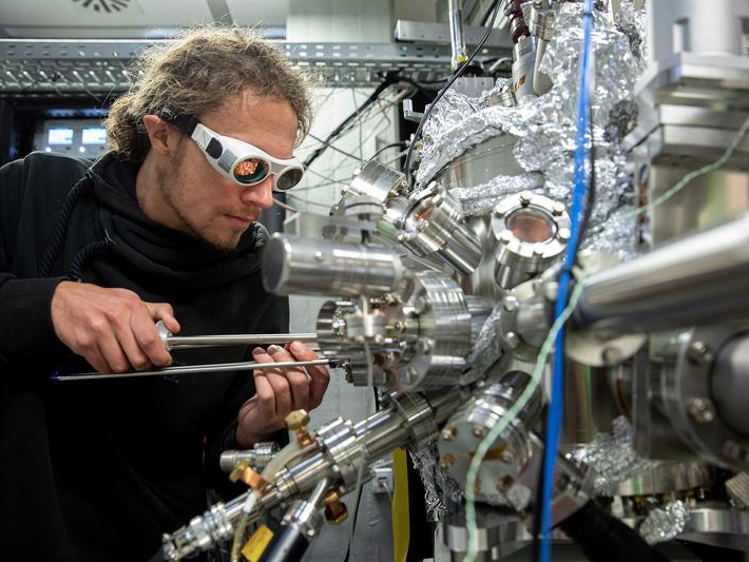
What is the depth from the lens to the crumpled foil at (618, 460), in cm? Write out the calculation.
Edges: (569, 459), (628, 420)
True size across the line of sight ≈ 7.0 cm
Apparent size = √((628 − 569)² + (459 − 420)²) = 71 px
Focal length ≈ 590 px
Distance = focal length × true size / apparent size = 590 × 7.0 / 71 = 58.2 cm
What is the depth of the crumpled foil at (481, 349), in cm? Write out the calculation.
Edges: (498, 303), (467, 385)
True size across the line of sight ≈ 9.2 cm
Apparent size = √((498 − 467)² + (385 − 303)²) = 88 px
Distance = focal length × true size / apparent size = 590 × 9.2 / 88 = 61.7 cm
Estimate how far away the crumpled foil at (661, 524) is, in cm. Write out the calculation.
Edges: (639, 532), (689, 509)
True size across the line of sight ≈ 5.4 cm
Apparent size = √((689 − 639)² + (532 − 509)²) = 55 px
Distance = focal length × true size / apparent size = 590 × 5.4 / 55 = 57.9 cm
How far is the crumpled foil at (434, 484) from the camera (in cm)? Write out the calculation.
Edges: (418, 444), (452, 513)
True size across the line of sight ≈ 9.8 cm
Apparent size = √((452 − 418)² + (513 − 444)²) = 77 px
Distance = focal length × true size / apparent size = 590 × 9.8 / 77 = 75.1 cm
